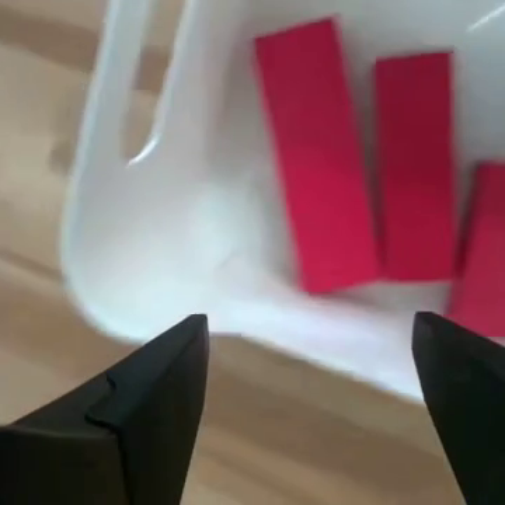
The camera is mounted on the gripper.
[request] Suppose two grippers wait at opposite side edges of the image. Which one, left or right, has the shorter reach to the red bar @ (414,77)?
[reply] right
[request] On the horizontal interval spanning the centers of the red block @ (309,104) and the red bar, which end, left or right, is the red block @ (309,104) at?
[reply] left
